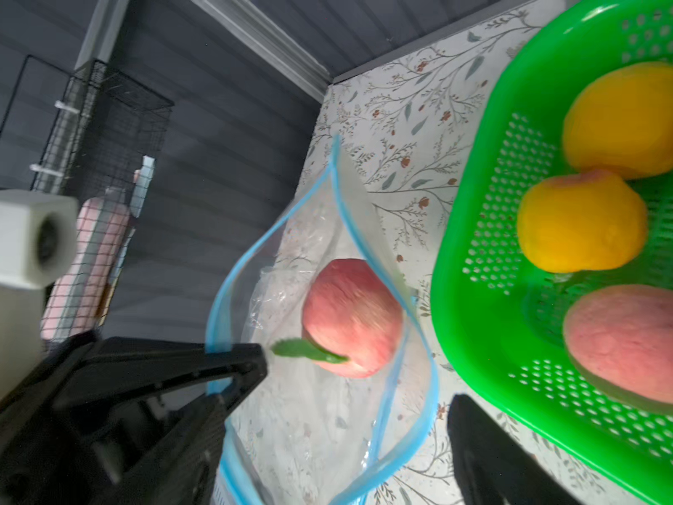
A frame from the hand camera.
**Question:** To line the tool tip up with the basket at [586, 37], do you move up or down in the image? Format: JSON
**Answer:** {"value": "up"}

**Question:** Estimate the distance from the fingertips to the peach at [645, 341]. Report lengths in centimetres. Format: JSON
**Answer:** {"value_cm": 17.2}

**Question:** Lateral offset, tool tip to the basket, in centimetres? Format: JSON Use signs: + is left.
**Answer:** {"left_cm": -16.9}

